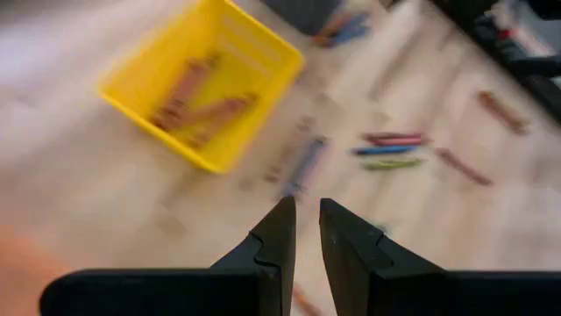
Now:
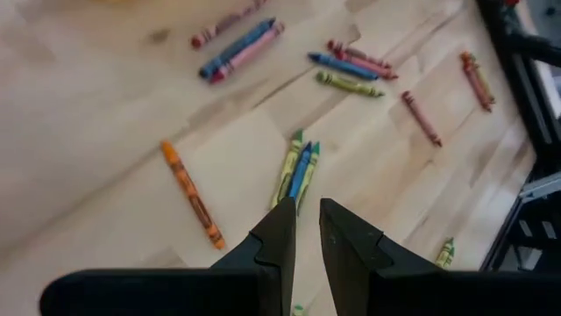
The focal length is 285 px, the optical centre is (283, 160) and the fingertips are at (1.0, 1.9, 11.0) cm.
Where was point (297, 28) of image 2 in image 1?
[337, 136]
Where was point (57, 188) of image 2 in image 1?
out of view
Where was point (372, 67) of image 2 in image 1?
[406, 141]
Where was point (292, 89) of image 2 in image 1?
[349, 186]
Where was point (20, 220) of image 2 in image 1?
out of view
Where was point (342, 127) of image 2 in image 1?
[397, 202]
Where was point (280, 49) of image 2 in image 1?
[330, 158]
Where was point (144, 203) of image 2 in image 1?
out of view
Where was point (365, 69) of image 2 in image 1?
[402, 145]
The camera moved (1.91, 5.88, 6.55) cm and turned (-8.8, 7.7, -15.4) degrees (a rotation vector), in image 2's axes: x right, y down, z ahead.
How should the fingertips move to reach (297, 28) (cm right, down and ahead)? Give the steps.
In image 1: (337, 136)
Lens distortion: small
Without the rotation = (337, 136) rotated by (8.8, -7.7, 15.4) degrees = (309, 103)
Parallax in y = 103 - 28 = 75 px
Pixels from centre = 103 - 160 = -57 px
Depth = (focal length * move down - pixels from centre * move ahead) / parallax = (285 * 5.88 - (-57) * 6.55) / 75 = (1675.8 - (-373.35)) / 75 = 2049.15 / 75 = 27.3 cm
Right of the camera = (x - centre x) * depth / focal length = (297 - 283) * 27.3 / 285 = 1.3 cm
Down from the camera = (y - centre y) * depth / focal length = (28 - 160) * 27.3 / 285 = -12.6 cm
Offset = (right, down, depth) - fingertips = (1.3, -12.6, 27.3) - (1.0, 1.9, 11.0) = (0.3, -14.5, 16.3) cm
Is that point where the fingertips would close? no
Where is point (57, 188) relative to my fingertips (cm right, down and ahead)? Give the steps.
In image 1: out of view, so can't triangulate
Estimated depth ≈ 17.6 cm
Right of the camera = (x - centre x) * depth / focal length = (57 - 283) * 17.6 / 285 = -14.0 cm
Down from the camera = (y - centre y) * depth / focal length = (188 - 160) * 17.6 / 285 = 1.7 cm
Offset = (right, down, depth) - fingertips = (-14.0, 1.7, 17.6) - (1.0, 1.9, 11.0) = (-15.0, -0.2, 6.6) cm
Is that point where the fingertips would close? no
